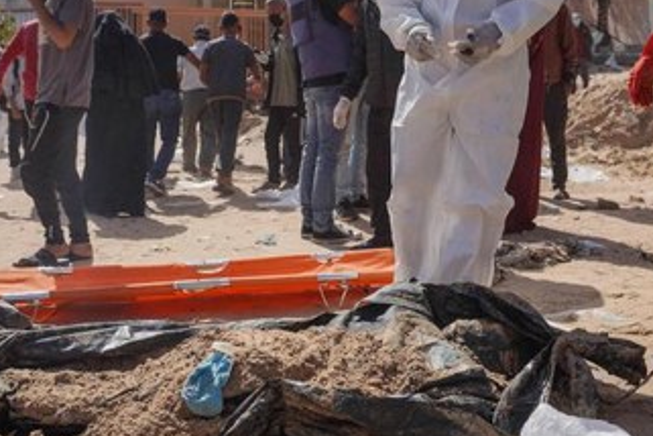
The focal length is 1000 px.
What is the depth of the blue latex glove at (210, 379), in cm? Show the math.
Edge pixels: (215, 349), (199, 418)
True span ≈ 21.1 cm
Span in the image = √((215 - 199)² + (418 - 349)²) = 71 px
Depth = focal length × true span / span in the image = 1000 × 21.1 / 71 = 297.2 cm
